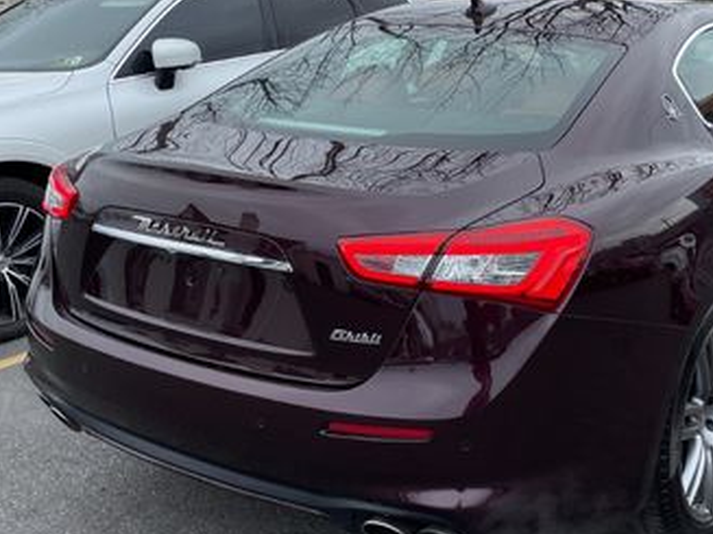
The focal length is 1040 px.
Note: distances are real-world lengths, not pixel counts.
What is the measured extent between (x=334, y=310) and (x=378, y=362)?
0.15 metres

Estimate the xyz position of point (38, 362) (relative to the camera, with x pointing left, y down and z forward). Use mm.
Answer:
(862, 258, 2995)

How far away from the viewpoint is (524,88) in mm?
2898

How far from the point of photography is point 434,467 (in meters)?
2.24

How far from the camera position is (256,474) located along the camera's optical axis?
2434 millimetres

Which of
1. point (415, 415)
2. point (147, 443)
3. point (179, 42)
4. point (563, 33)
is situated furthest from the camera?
point (179, 42)

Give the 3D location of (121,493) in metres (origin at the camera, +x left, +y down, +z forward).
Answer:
(0.72, 0.70, 3.40)

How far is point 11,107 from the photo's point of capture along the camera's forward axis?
16.1 ft

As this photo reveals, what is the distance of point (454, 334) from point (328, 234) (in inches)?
14.3

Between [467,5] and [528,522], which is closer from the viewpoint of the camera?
[528,522]

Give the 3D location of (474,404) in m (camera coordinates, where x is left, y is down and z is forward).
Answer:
(-0.25, 0.29, 2.20)

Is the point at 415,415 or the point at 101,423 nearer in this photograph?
the point at 415,415

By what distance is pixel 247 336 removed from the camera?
2.45 m

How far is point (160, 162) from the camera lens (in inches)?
109

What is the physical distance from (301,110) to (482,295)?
45.4 inches

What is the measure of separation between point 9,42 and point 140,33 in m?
0.77

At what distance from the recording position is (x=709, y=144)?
2874 millimetres

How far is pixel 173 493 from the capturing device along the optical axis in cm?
335

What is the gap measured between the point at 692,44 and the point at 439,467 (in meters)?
1.68

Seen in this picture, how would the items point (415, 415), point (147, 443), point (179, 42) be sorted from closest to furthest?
point (415, 415), point (147, 443), point (179, 42)

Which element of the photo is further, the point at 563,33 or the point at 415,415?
the point at 563,33

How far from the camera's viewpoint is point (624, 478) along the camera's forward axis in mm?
2432

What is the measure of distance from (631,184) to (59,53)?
3759 millimetres
